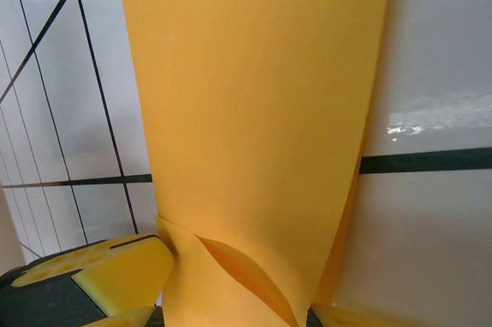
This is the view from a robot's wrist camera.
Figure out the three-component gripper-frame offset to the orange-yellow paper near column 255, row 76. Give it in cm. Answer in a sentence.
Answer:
You'd move 0.6 cm right, 6.1 cm up and 3.0 cm forward.
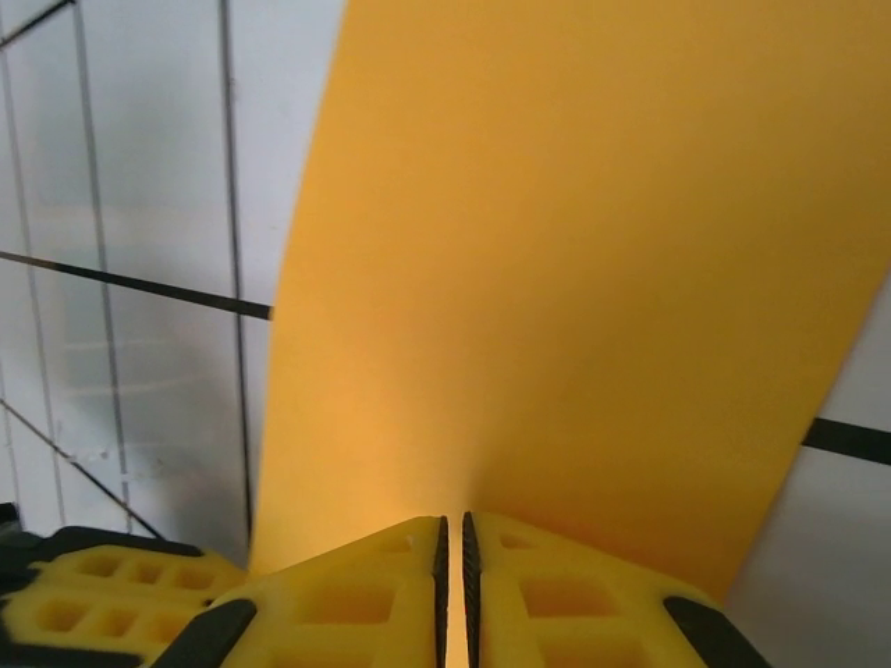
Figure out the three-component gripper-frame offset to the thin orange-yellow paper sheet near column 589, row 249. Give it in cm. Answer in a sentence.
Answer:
You'd move 2.0 cm right, 4.7 cm up and 1.3 cm forward.
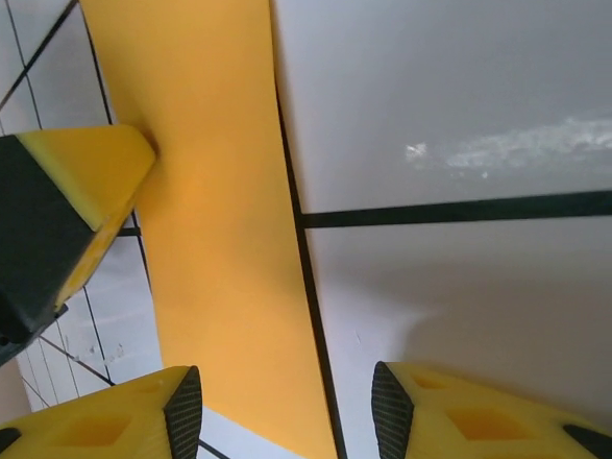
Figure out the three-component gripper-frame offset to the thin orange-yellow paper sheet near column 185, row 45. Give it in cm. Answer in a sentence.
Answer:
You'd move 3.0 cm left, 6.8 cm up and 6.8 cm forward.
